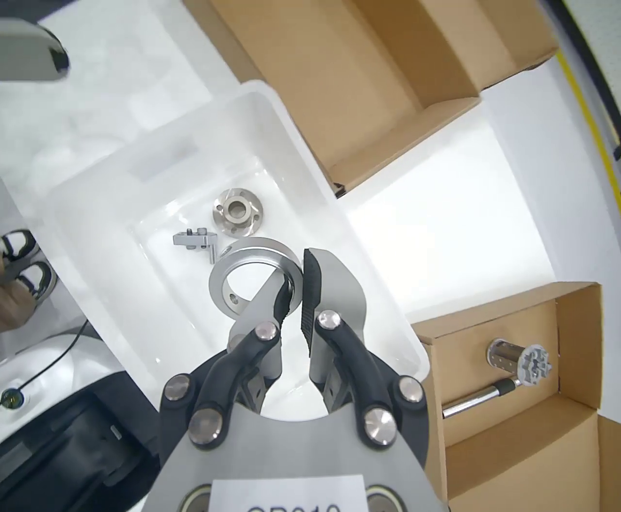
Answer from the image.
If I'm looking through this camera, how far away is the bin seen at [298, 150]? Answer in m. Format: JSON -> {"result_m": 0.196}
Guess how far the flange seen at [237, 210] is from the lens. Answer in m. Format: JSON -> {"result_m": 0.259}
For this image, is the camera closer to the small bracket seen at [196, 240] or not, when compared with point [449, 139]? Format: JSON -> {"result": true}
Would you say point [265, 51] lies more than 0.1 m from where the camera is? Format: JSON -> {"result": true}
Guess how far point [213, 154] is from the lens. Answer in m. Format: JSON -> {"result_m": 0.252}
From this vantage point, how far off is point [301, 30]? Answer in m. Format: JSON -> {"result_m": 0.285}
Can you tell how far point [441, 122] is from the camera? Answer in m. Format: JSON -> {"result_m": 0.235}
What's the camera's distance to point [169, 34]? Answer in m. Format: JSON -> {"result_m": 0.257}
